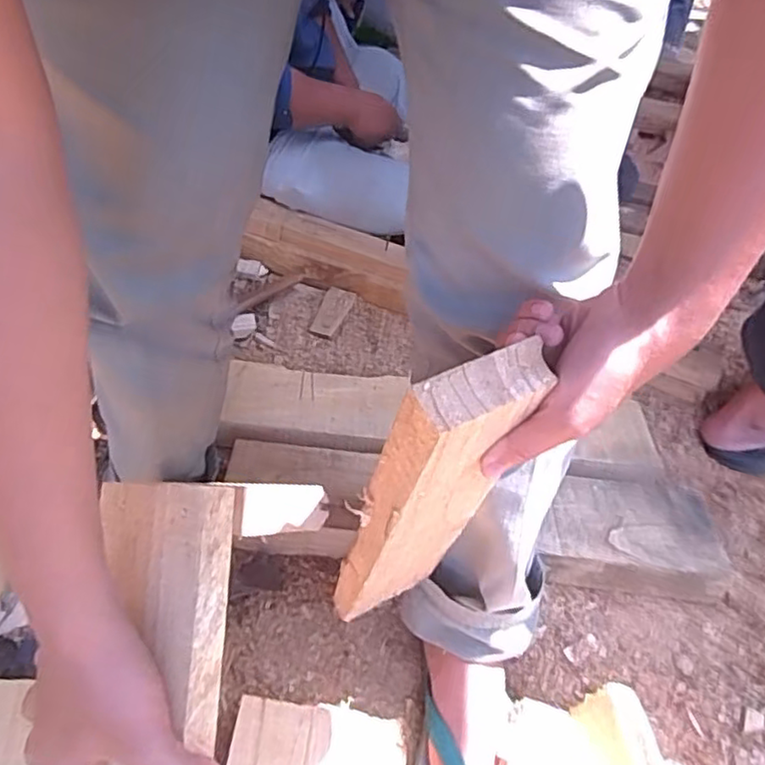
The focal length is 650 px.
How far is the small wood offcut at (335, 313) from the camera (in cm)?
112.3
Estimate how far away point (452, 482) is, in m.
0.436
